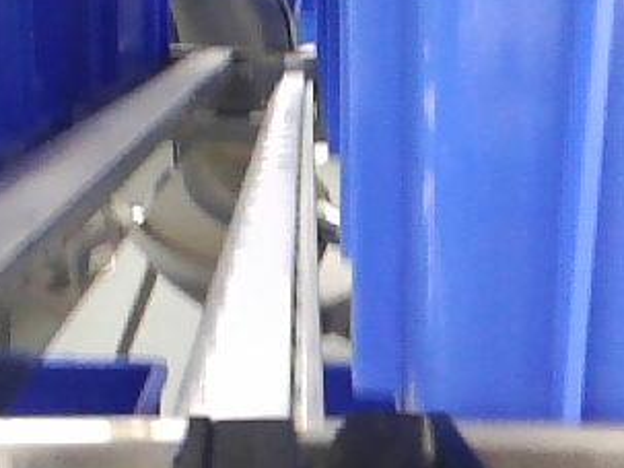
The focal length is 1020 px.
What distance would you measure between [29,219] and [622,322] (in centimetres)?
29.4

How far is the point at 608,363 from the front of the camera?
0.200m

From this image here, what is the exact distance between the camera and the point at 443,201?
0.200 metres

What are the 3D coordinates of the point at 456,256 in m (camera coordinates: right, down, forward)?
(0.028, 0.004, 0.201)

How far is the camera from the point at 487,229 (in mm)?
195

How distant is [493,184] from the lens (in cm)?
19.0

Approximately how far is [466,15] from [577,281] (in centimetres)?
5.3

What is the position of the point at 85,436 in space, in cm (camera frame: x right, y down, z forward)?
(-4.5, 4.0, 20.6)

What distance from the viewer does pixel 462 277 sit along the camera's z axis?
7.92 inches

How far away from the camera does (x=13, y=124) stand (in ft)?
1.760

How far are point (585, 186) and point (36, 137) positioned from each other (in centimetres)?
44.4

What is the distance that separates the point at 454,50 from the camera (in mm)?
190

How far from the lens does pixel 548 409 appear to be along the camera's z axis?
0.674ft

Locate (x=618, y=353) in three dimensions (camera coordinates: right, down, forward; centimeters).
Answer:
(6.0, 2.3, 20.1)

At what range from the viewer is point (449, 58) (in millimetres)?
191

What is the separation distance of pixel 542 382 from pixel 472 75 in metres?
0.062
